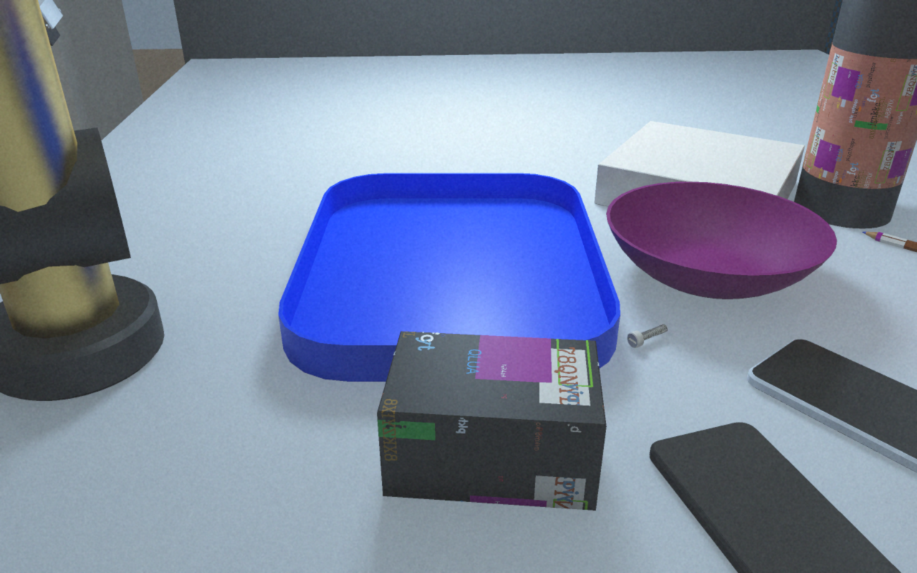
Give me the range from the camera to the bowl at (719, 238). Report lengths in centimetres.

65.1cm

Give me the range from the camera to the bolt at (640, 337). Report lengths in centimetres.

51.4cm

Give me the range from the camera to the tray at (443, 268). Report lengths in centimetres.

61.5cm

